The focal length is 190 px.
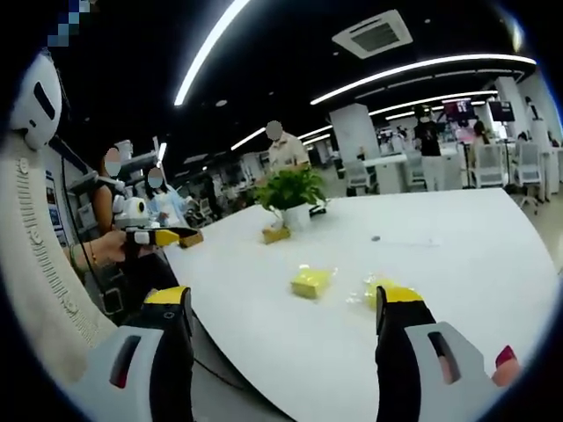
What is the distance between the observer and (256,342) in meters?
0.333

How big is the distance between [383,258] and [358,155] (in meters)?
5.554

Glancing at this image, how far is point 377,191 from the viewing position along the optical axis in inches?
124.41

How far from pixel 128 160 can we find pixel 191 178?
3991 mm

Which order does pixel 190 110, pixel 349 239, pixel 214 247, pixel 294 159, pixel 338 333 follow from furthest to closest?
1. pixel 190 110
2. pixel 294 159
3. pixel 214 247
4. pixel 349 239
5. pixel 338 333

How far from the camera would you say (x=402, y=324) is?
52 mm

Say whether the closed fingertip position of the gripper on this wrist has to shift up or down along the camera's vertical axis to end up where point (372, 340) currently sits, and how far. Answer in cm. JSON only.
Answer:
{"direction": "down", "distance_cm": 19.3}

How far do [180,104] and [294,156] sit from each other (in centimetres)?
207.9

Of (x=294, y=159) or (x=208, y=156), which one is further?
(x=208, y=156)

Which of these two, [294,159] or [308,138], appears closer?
[294,159]

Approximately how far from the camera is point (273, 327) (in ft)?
1.220

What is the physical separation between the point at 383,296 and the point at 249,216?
5.442 feet

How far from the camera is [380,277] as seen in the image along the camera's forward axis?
423mm

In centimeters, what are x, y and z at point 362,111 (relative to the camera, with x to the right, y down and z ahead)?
(265.3, -322.5, 518.0)

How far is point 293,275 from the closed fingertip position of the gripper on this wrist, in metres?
0.477

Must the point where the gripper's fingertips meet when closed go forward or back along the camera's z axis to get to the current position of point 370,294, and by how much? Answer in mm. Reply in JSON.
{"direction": "forward", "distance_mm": 210}

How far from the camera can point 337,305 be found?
0.385 m

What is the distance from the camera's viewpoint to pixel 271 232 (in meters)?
0.892

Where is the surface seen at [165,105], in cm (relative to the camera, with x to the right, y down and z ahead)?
(-214.1, -188.6, 251.9)

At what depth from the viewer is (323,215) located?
108.9cm

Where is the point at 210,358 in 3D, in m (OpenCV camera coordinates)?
(-0.168, 0.350, 0.303)

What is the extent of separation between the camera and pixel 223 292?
1.881 feet

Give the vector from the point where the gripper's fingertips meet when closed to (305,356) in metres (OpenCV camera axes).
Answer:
(0.032, 0.228, 0.142)

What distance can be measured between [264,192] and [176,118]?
11.771ft

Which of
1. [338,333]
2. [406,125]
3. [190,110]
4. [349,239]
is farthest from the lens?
[406,125]

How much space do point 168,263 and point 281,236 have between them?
0.801 meters
